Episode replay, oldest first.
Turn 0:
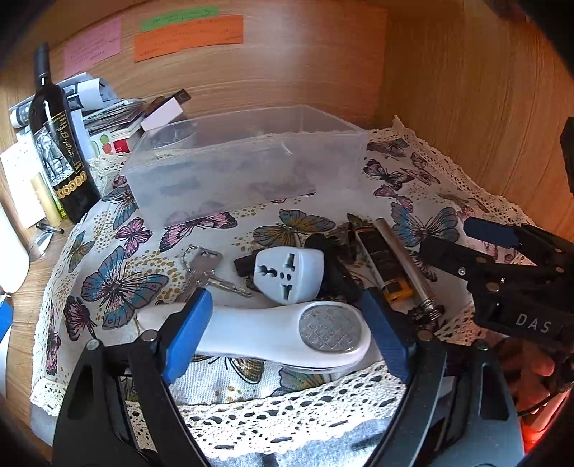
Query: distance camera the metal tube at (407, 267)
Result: About 160mm
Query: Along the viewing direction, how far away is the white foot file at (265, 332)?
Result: About 105mm
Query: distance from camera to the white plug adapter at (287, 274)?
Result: About 129mm
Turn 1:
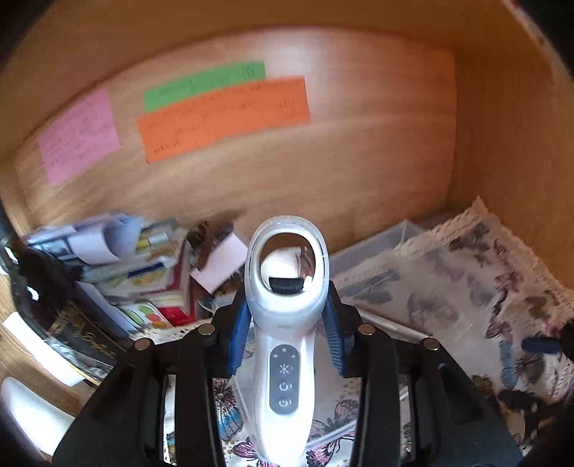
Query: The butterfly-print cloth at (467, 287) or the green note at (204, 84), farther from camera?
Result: The butterfly-print cloth
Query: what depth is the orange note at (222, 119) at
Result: About 222mm
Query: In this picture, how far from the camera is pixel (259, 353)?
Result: About 106mm
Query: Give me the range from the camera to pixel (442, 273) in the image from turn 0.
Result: About 163mm
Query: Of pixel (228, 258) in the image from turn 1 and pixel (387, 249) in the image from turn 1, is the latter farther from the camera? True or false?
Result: True
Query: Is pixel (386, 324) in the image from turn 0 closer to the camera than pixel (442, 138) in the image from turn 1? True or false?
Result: True
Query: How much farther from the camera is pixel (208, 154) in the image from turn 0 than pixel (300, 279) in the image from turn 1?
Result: 64mm
